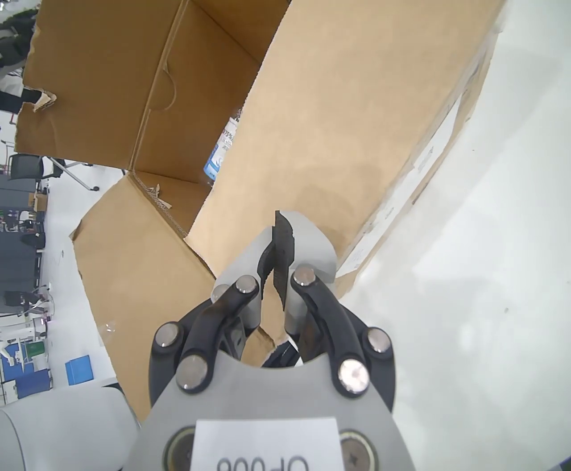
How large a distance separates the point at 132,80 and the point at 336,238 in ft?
0.963

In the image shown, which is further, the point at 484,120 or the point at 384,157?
the point at 484,120

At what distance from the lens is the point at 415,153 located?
104 millimetres

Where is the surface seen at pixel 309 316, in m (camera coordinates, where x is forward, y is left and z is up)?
(0.080, -0.012, -0.034)

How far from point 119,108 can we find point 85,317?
3.335m

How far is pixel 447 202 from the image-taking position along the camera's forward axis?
214 mm

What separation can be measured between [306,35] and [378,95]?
2.71 inches

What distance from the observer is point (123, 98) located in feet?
0.792

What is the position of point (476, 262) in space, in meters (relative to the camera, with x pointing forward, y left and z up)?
(0.199, -0.200, -0.035)

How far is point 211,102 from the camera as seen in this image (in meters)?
0.315

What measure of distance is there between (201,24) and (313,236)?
0.318 metres

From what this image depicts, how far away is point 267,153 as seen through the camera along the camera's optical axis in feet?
0.488

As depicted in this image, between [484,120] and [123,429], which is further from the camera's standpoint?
[123,429]

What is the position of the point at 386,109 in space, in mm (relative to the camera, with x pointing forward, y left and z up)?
(106, -56, 61)

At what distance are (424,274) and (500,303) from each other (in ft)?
0.234

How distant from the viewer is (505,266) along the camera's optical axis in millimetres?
186

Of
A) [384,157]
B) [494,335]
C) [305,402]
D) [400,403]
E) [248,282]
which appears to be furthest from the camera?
[400,403]

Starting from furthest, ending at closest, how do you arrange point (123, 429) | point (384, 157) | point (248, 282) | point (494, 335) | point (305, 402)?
1. point (123, 429)
2. point (494, 335)
3. point (384, 157)
4. point (248, 282)
5. point (305, 402)

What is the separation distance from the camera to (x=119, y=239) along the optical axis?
23.7 cm

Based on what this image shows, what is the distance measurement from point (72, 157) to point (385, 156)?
321 mm

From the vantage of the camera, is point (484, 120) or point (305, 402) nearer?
point (305, 402)

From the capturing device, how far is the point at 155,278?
0.653 ft

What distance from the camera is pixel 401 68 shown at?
10.1 centimetres
